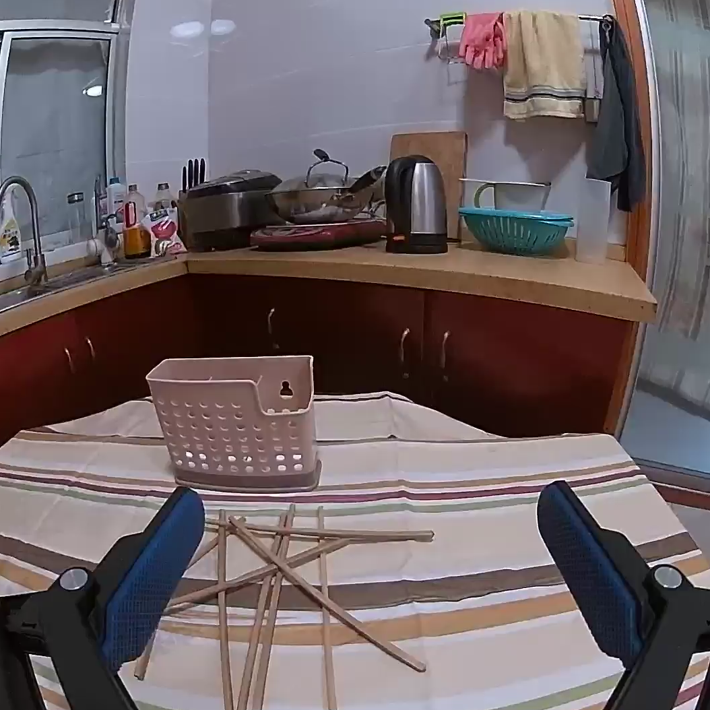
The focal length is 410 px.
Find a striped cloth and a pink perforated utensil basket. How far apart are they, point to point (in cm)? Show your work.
Striped cloth: pixel (517, 681), depth ≈ 23.7 cm
Pink perforated utensil basket: pixel (236, 420), depth ≈ 42.1 cm
Gap in the image plane ≈ 31.5 cm
Depth gap = 42.1 - 23.7 = 18.4 cm
Straight-line distance = sqrt(gap in the image plane^2 + depth gap^2) = sqrt(31.5^2 + 18.4^2) = 36.5 cm
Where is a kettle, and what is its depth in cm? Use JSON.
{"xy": [416, 207], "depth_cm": 86.0}
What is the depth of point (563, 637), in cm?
26.7
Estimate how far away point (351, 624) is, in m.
0.30
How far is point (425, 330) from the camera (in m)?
0.78
